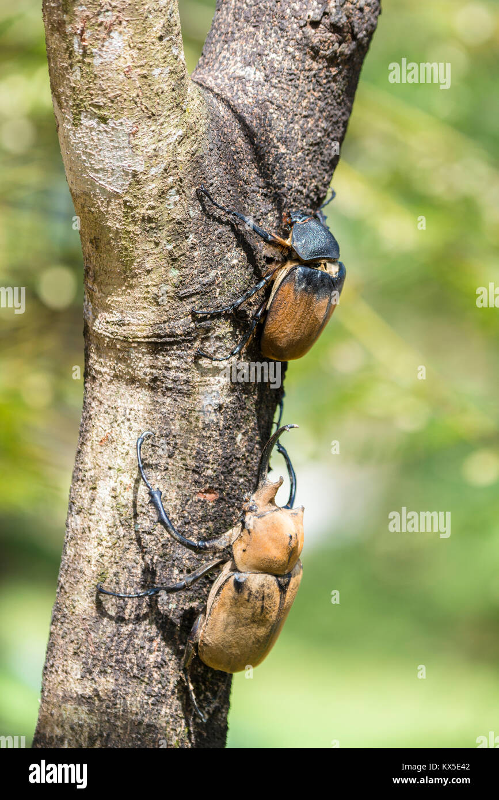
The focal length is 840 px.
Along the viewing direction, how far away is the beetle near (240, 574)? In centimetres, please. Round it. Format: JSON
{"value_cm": 31}
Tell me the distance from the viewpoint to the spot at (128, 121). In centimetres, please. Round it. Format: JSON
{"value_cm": 25}
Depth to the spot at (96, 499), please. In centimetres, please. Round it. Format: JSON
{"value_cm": 29}
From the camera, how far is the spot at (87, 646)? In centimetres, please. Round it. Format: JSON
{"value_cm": 28}
